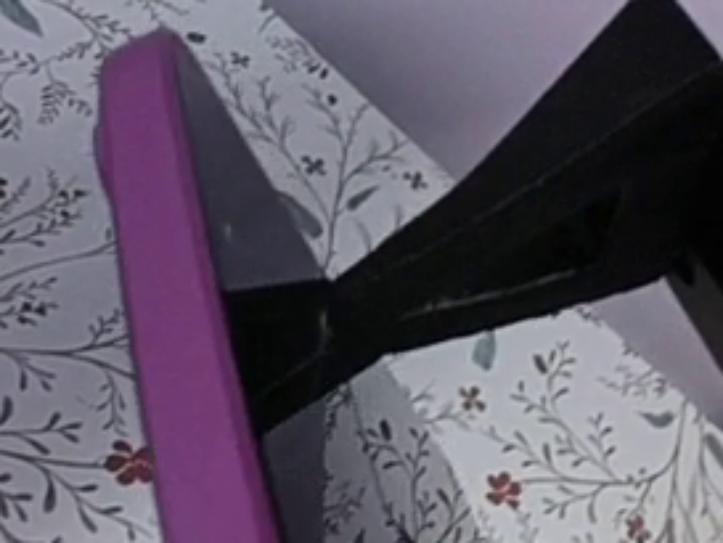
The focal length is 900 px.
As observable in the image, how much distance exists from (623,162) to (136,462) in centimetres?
22.7

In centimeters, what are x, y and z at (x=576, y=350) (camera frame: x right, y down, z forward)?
(11.2, 4.3, 46.5)

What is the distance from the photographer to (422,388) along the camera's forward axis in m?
0.398

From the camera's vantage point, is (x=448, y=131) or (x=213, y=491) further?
(x=448, y=131)

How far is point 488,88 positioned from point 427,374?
0.201 metres

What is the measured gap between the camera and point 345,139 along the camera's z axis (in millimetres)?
478

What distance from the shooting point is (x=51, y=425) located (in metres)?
0.303

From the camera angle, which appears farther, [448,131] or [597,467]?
[448,131]

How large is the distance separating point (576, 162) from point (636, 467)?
0.337m

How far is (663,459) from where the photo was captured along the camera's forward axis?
1.464 feet

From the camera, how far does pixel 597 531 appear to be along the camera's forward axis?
0.396 m

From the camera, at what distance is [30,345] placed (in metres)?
0.317

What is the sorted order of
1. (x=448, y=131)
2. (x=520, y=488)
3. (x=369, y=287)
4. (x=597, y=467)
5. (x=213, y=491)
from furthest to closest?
1. (x=448, y=131)
2. (x=597, y=467)
3. (x=520, y=488)
4. (x=369, y=287)
5. (x=213, y=491)

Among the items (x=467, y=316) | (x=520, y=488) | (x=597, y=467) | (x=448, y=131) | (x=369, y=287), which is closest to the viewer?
(x=369, y=287)

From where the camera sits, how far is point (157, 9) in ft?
1.525

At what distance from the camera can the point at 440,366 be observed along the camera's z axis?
1.350 feet

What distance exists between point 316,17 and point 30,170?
0.260 meters

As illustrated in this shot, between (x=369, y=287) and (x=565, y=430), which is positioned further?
(x=565, y=430)

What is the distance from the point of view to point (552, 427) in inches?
16.60

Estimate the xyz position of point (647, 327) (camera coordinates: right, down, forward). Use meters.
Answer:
(0.175, 0.037, 0.537)

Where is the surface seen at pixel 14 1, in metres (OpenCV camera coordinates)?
(-0.174, -0.129, 0.412)

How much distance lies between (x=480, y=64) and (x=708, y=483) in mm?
273

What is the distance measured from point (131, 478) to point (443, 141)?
1.059ft
